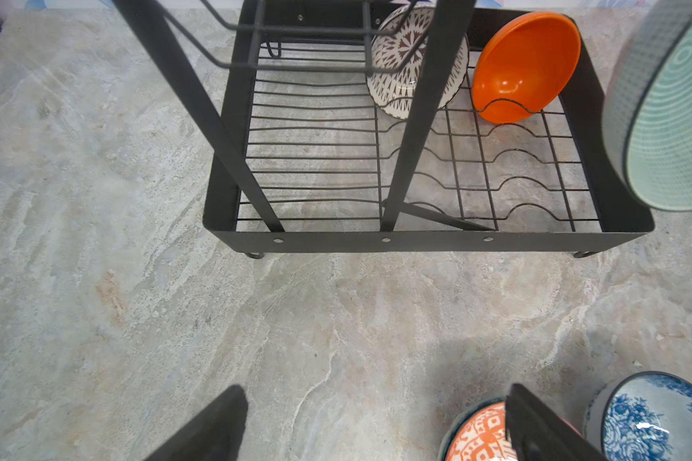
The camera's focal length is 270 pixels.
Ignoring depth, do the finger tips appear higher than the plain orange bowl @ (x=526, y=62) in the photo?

No.

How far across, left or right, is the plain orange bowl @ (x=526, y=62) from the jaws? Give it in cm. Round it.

Right: 18 cm.

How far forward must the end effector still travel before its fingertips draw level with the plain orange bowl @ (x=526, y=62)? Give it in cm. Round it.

31 cm.

